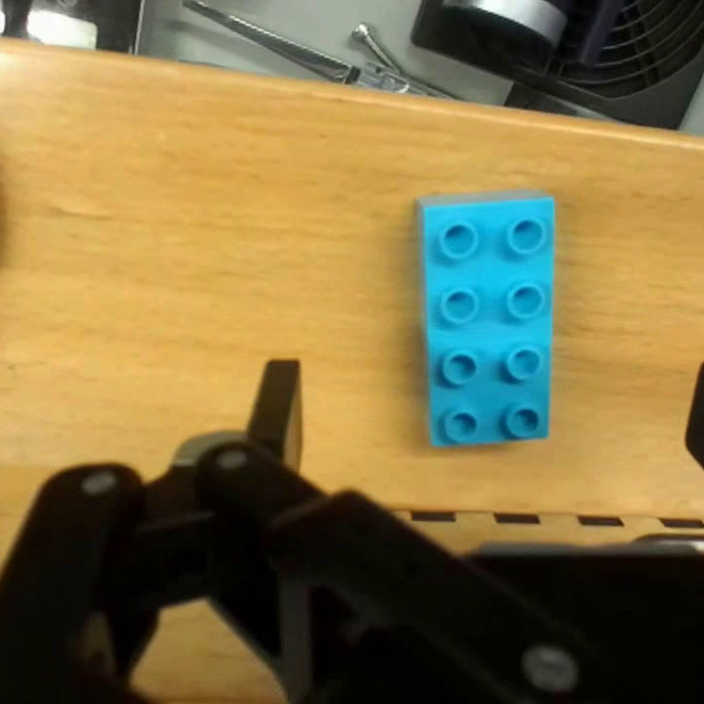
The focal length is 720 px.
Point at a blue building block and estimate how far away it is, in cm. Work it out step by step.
Pixel: (490, 317)
Edge pixels: (485, 194), (497, 442)
Size in pixels = √((497 - 485)² + (442 - 194)²) = 248 px
Actual size ≈ 7.6 cm
Depth = focal length × actual size / size in pixels = 720 × 7.6 / 248 = 22.1 cm
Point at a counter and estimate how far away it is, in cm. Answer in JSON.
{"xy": [180, 245], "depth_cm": 21.7}
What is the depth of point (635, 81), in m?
0.330
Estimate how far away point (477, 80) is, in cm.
33.7
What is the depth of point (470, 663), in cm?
6.9
